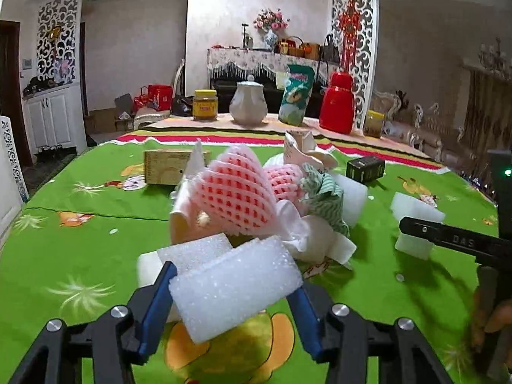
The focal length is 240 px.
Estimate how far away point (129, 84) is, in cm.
322.7
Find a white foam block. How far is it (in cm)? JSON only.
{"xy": [215, 297], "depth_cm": 9.5}
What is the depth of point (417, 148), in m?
2.52
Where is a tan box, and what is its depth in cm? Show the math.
Position in the image: (164, 166)
Endpoints: (166, 184), (167, 149)
Span in pixels = sqrt((167 - 166)^2 + (184 - 149)^2) = 35 px
Actual span: about 5.3 cm
Distance = focal length * actual span / span in pixels = 240 * 5.3 / 35 = 36.3 cm
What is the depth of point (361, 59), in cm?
184.7
